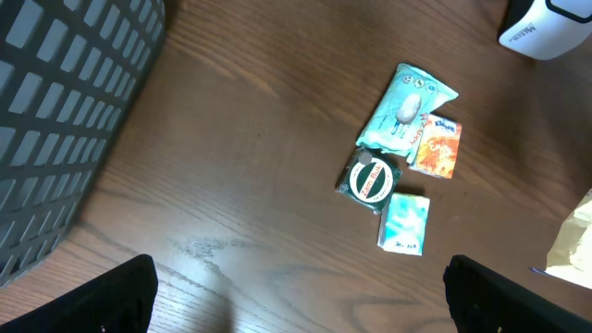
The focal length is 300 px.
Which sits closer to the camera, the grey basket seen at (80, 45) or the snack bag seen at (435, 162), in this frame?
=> the grey basket
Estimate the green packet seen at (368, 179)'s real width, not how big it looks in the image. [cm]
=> 6.7 cm
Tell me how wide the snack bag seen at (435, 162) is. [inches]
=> 2.0 in
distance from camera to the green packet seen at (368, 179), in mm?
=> 378 mm
